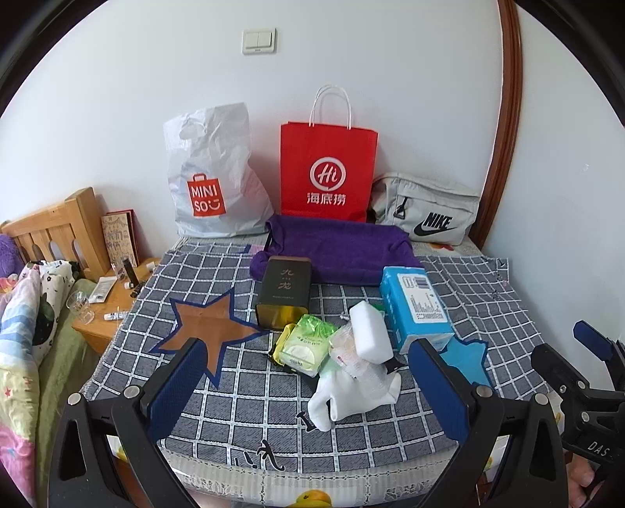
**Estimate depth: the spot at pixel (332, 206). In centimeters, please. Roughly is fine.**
Estimated at 60 cm.

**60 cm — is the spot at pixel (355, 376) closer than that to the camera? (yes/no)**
yes

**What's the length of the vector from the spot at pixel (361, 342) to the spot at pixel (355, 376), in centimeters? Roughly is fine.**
About 5 cm apart.

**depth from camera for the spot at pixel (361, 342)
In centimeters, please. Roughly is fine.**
Looks like 30 cm.

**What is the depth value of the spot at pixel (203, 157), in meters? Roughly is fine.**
0.42 m from the camera.

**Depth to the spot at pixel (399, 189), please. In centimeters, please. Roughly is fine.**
58 cm, roughly.

